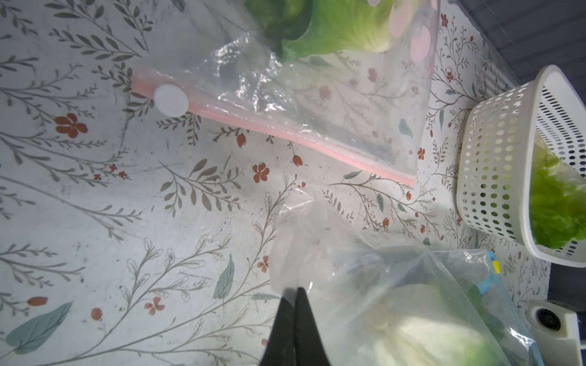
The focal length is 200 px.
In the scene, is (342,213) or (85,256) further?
(342,213)

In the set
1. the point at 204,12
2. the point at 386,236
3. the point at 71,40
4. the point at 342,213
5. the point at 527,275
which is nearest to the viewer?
the point at 71,40

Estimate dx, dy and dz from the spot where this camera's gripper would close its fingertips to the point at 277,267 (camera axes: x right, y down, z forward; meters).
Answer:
(-0.014, 0.025, 0.099)

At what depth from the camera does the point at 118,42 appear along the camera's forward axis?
13.9 cm

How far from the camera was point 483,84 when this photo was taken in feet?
1.187

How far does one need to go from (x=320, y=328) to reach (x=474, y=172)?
0.298 metres

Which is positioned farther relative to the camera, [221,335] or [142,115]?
[221,335]

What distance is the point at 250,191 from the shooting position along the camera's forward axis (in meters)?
0.182

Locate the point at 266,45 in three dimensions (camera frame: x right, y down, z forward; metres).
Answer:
(-0.024, -0.115, 0.183)

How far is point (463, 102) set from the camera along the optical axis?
0.333 metres

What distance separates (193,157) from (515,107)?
1.275ft

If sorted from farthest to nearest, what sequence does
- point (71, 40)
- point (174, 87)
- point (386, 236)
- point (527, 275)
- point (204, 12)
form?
point (527, 275)
point (386, 236)
point (204, 12)
point (71, 40)
point (174, 87)

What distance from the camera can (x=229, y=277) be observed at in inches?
6.94

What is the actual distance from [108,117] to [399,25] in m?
0.222

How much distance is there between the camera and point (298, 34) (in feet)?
0.443

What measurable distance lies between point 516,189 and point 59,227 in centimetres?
43.3

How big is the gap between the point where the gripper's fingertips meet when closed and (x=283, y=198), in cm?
10.8

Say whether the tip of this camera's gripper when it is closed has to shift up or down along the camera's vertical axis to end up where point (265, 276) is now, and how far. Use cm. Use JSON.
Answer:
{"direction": "down", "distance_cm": 3.1}

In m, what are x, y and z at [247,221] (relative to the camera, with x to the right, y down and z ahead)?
(-0.040, 0.032, 0.181)

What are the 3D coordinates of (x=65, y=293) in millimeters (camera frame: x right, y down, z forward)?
(-145, 66, 131)

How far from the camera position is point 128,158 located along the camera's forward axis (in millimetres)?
143

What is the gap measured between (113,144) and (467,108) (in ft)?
1.531

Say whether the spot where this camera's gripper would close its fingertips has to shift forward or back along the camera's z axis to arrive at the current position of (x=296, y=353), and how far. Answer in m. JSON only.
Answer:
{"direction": "back", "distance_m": 0.031}

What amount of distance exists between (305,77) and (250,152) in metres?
0.090

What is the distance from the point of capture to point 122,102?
14.1cm

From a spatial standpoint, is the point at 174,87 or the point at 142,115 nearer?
the point at 174,87

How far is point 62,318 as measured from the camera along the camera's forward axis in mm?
130
